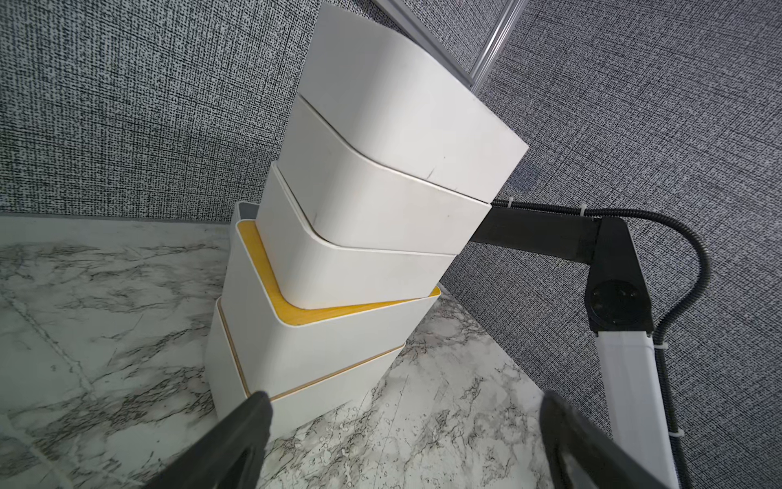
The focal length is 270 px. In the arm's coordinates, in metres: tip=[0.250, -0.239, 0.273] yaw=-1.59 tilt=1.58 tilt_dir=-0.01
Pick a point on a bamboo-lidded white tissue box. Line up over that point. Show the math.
Bamboo-lidded white tissue box: at (321, 394)
Where the gripper would land: below the picture
Offset right in the picture ~ 0.010 m
Offset up in the picture ~ 0.142 m
Picture right, in the arm's axes = (cos(yaw), sin(yaw)) = (cos(-1.59), sin(-1.59)) = (-0.019, -1.000)
Picture up, in the arm's axes = (-sin(yaw), cos(yaw)) = (1.000, -0.019)
Move = offset right * picture right + offset up * picture up = 0.010 * (-0.019, -1.000) + 0.142 * (1.000, -0.019) = (0.142, -0.013) m
Target = tip + move = (0.250, -0.239) + (0.142, -0.013) = (0.392, -0.252) m
Distance to move = sqrt(0.142**2 + (-0.013)**2) = 0.143 m
Lined up already (within 0.02 m)? 0.143 >= 0.02, so no
